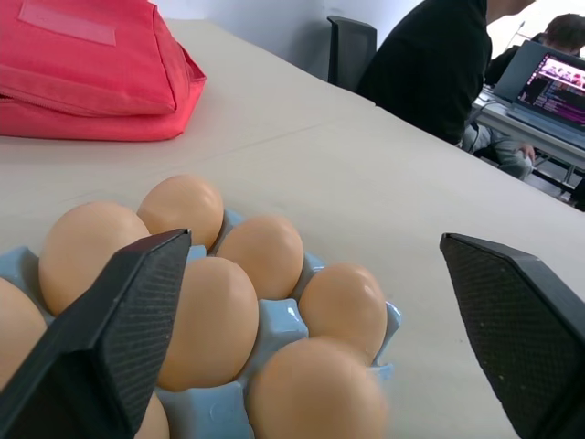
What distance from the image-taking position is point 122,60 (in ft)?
1.004

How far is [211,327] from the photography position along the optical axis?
12.9 cm

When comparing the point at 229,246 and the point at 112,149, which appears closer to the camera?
the point at 229,246

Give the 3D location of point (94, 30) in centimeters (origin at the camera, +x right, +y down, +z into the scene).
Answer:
(-18.7, -18.1, 33.8)

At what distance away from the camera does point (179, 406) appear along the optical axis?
0.366ft

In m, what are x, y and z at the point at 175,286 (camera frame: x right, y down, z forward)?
(-0.029, 0.016, 0.089)

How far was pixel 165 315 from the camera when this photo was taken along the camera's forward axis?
0.082 m

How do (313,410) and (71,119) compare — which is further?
(71,119)

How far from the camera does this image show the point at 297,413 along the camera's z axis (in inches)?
4.51

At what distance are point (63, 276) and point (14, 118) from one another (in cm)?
18.6

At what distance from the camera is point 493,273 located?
0.255 feet

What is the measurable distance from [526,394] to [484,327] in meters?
0.016

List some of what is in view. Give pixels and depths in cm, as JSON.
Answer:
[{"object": "laptop screen", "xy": [567, 79], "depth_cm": 127.8}]

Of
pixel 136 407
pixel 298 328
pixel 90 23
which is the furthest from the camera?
pixel 90 23

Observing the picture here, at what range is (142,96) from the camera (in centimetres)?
28.2

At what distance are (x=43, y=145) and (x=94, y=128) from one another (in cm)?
3.9

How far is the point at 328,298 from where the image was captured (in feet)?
0.553

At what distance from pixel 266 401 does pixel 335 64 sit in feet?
3.369
